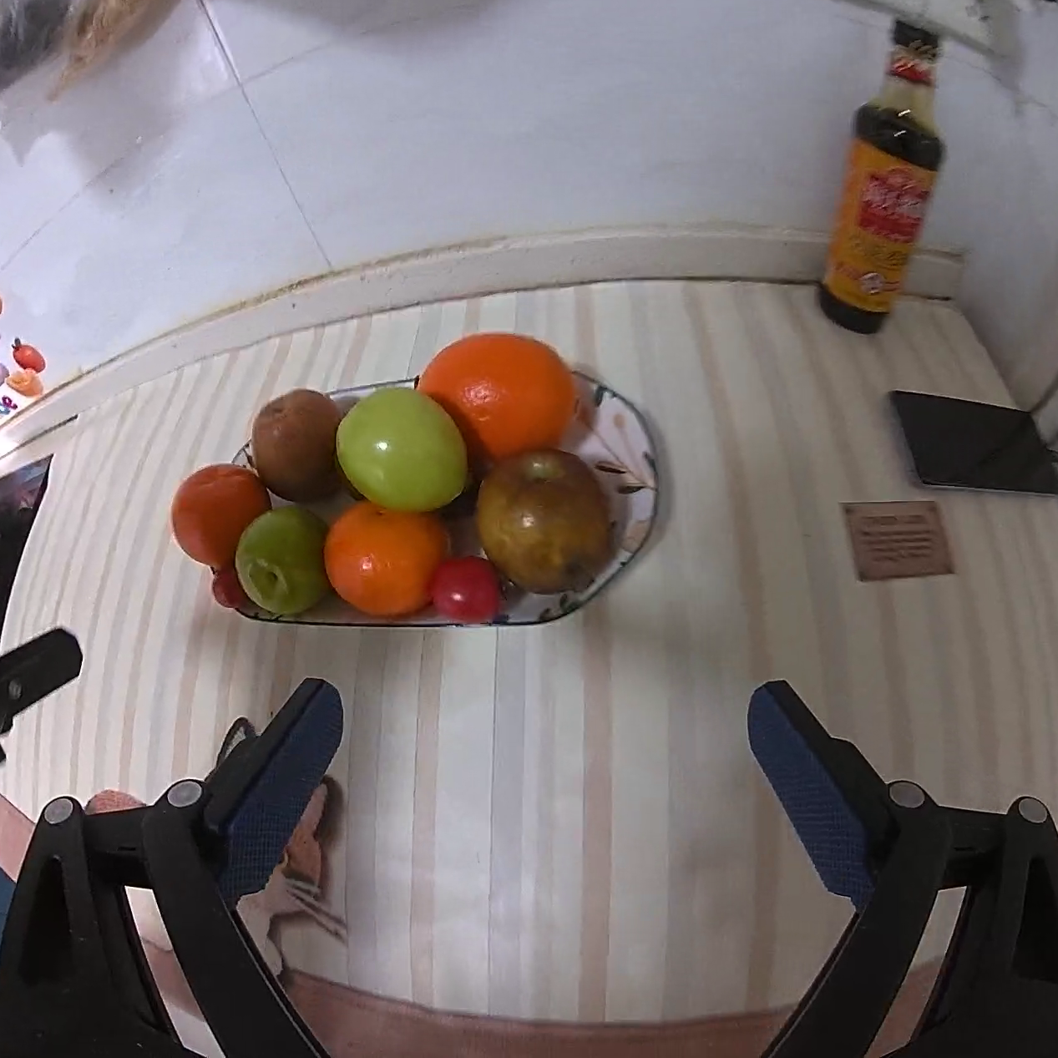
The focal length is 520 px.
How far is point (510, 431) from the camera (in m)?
0.239
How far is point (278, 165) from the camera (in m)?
0.259
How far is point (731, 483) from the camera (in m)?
0.281
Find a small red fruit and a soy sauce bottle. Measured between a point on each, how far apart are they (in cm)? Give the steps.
Small red fruit: at (465, 584), depth ≈ 22.5 cm
Soy sauce bottle: at (888, 241), depth ≈ 24.0 cm
Difference across the image ≈ 33.8 cm
Depth difference = 24.0 − 22.5 = 1.5 cm
Distance = √(difference across the image² + depth difference²) = √(33.8² + 1.5²) = 33.8 cm
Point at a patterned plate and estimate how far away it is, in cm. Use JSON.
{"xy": [609, 433], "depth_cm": 28.3}
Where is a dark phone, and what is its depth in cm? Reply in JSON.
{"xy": [962, 445], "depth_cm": 26.1}
